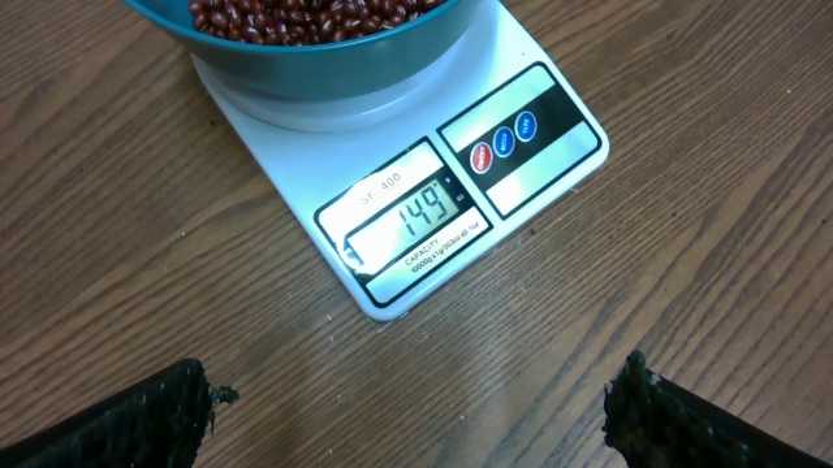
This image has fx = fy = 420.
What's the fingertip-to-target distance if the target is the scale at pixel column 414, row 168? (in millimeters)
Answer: 129
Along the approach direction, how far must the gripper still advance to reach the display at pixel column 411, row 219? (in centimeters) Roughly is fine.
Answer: 11
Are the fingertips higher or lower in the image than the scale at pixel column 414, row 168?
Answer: lower
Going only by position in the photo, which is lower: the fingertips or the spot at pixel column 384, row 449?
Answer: the spot at pixel column 384, row 449
